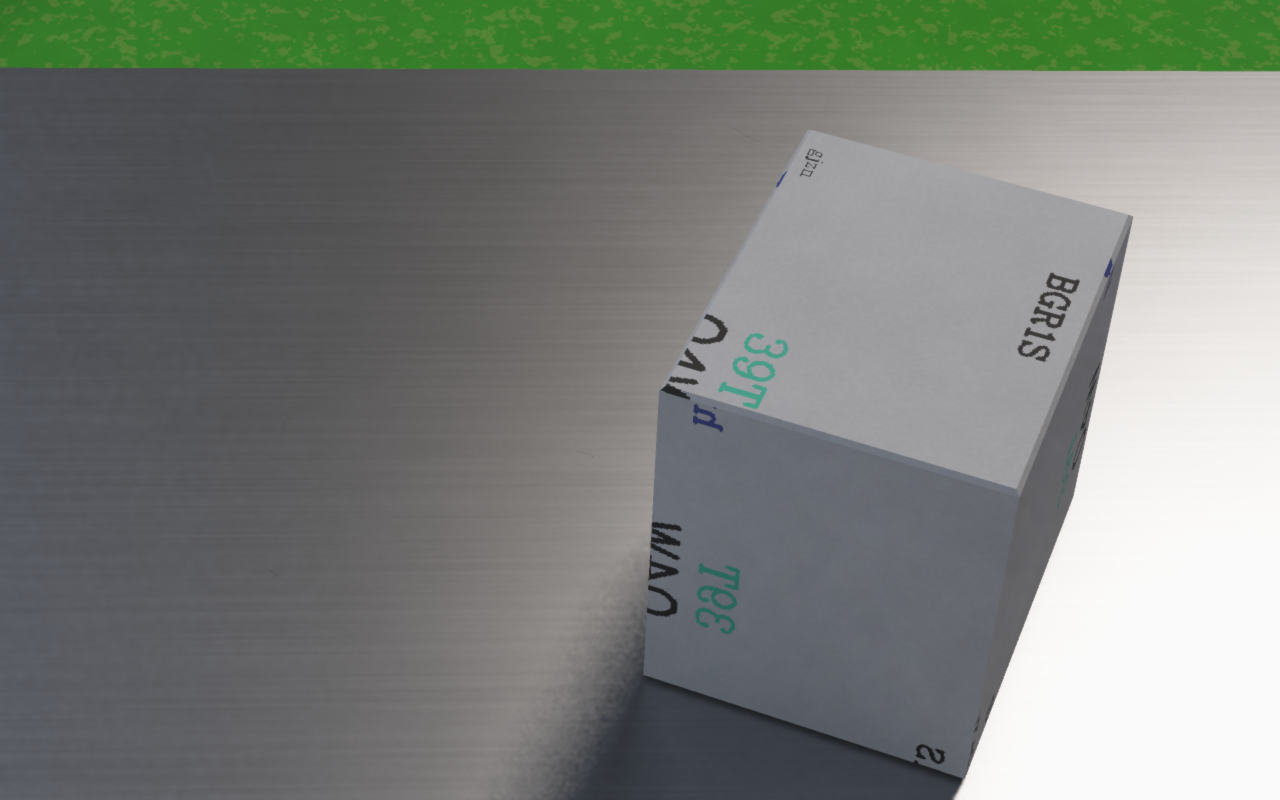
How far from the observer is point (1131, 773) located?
1.498 feet

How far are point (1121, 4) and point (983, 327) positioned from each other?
177.3 centimetres

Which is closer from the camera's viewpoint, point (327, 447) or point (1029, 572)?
point (1029, 572)

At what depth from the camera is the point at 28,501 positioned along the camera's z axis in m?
0.494

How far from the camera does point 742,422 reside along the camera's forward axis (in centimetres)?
41.7

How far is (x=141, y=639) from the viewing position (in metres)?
0.471

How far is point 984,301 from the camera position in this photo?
17.19 inches

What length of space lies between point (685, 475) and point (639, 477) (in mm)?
74

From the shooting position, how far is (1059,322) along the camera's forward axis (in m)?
0.434

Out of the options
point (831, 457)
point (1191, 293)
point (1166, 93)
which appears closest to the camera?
point (831, 457)

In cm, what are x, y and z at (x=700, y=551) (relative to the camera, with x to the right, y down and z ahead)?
(1.0, 2.5, 44.1)

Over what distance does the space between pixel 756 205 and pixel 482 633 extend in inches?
5.23

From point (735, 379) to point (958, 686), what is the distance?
0.215 ft

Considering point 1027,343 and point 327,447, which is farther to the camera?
point 327,447

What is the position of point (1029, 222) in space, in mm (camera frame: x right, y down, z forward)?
(66, -30, 452)

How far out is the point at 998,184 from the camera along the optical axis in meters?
0.459

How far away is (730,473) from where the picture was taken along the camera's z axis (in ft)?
1.397
